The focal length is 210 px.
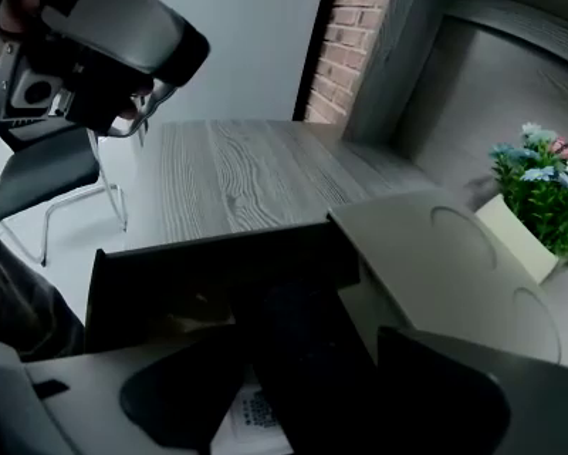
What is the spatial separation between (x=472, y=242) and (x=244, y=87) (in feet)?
2.288

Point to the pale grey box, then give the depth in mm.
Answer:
(440, 263), 133 mm

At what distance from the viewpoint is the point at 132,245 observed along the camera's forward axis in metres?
0.159

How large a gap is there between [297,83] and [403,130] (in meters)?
0.433

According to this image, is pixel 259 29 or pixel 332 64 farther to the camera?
pixel 332 64

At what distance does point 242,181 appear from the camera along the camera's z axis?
0.237 metres

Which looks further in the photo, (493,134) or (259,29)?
(259,29)

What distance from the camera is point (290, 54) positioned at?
56.0 cm

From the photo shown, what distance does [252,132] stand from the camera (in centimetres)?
32.5

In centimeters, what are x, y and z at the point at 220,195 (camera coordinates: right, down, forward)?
(-6.5, -3.2, 21.5)

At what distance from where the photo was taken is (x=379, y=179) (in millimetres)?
296

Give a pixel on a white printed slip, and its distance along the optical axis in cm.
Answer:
(253, 411), 8.2 cm

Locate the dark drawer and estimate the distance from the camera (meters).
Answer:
(200, 269), 0.137 meters

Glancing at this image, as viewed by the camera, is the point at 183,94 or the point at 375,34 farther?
the point at 183,94

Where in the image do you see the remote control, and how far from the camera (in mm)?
(311, 411), 73 mm

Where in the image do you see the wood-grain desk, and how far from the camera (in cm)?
(229, 169), 24.9 cm

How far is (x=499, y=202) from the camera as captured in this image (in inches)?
7.15

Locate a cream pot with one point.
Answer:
[511,238]

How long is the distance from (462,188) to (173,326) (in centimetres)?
43.2

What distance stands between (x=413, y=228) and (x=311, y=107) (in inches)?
28.49

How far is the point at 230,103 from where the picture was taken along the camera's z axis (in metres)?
0.624

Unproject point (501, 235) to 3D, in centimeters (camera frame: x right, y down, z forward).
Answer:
(24.0, 0.9, 17.1)

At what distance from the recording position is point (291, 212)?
21.4 cm
